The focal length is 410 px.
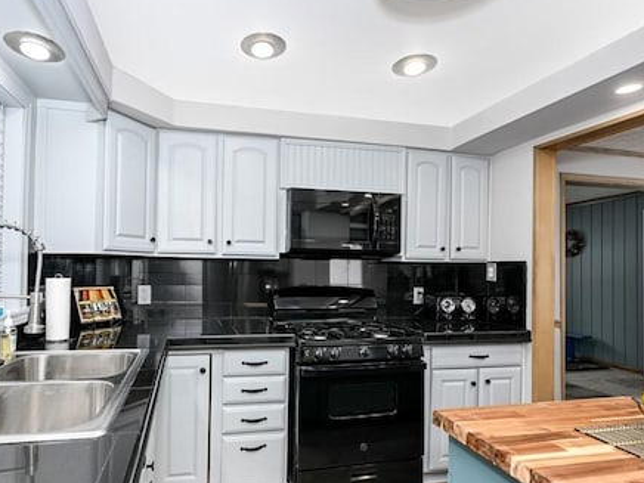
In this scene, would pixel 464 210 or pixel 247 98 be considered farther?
pixel 464 210

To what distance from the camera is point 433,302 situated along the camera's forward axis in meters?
3.23

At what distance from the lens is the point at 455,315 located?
321cm

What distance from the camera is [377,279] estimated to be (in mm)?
3236

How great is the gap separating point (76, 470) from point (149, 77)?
2213 millimetres

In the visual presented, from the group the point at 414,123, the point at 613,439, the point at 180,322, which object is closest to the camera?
the point at 613,439

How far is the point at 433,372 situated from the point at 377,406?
1.54ft

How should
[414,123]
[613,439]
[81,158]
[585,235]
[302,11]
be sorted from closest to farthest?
[613,439] < [302,11] < [81,158] < [414,123] < [585,235]

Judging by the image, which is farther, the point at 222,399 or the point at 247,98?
the point at 247,98

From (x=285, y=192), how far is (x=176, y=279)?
96cm

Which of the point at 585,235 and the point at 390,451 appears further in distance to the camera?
the point at 585,235

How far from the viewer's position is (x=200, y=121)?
252 centimetres

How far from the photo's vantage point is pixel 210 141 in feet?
8.63

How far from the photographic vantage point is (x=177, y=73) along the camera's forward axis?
7.51 ft

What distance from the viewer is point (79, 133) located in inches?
84.4

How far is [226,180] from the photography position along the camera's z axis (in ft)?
8.71

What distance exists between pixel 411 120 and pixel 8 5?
98.0 inches

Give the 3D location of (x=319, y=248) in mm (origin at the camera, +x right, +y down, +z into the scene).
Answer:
(-30, 52, 2751)

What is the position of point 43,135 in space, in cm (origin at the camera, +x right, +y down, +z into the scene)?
(-151, -58, 207)

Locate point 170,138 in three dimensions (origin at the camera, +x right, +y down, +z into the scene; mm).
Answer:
(-976, -660, 2555)

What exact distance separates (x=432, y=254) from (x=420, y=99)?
3.52 ft

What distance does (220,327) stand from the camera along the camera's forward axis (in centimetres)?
239

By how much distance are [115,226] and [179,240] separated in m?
0.42
